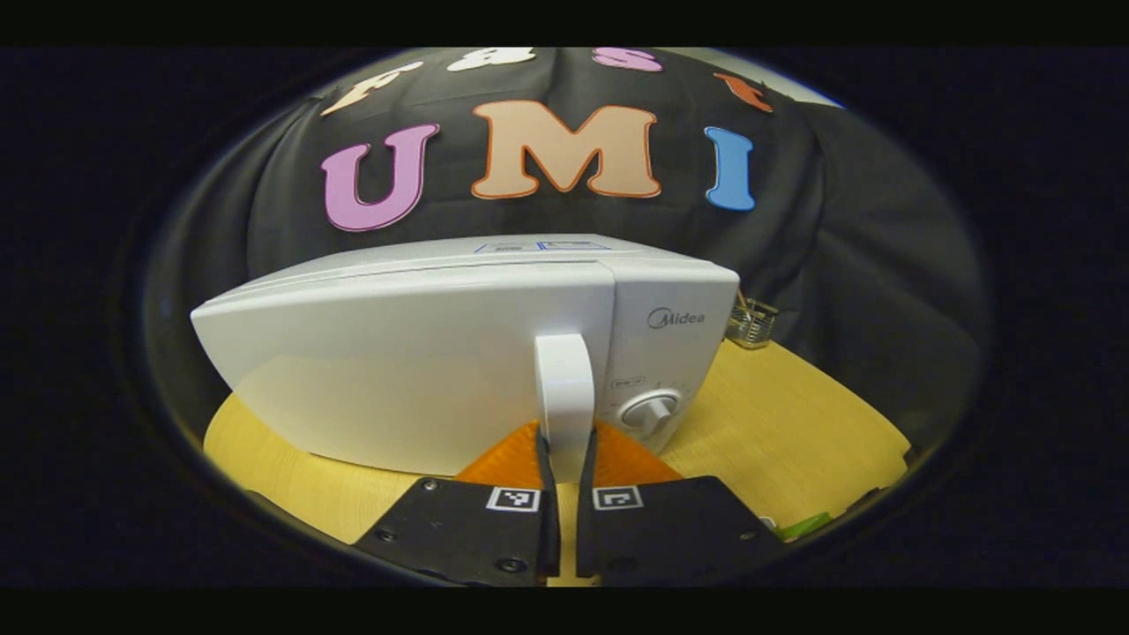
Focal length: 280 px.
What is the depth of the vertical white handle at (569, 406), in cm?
12.2
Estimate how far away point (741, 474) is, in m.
0.221
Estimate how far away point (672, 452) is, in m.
0.266
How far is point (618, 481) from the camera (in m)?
0.089
